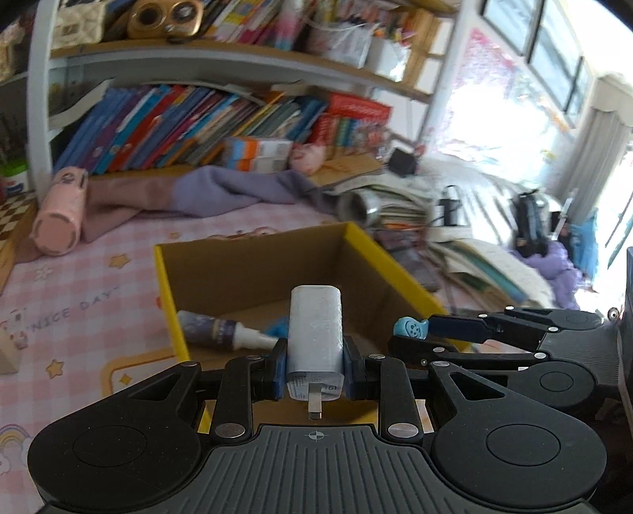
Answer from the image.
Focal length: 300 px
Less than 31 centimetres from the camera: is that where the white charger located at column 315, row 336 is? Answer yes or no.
yes
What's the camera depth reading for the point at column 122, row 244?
The distance from the camera to the point at column 122, row 244 is 41.0 centimetres.
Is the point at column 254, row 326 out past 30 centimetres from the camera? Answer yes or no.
yes
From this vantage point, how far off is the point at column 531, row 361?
The distance from the camera to the point at column 531, row 361 comes out to 12.2 centimetres.
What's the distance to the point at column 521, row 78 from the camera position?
The distance from the camera to the point at column 521, row 78 comes out to 114.5 centimetres.
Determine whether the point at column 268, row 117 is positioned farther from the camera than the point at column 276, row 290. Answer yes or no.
yes
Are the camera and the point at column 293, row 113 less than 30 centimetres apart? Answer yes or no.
no
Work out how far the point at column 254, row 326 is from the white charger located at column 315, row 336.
In the real scene, the point at column 254, row 326 and the white charger located at column 315, row 336 are separated by 24.7 centimetres, point to point.
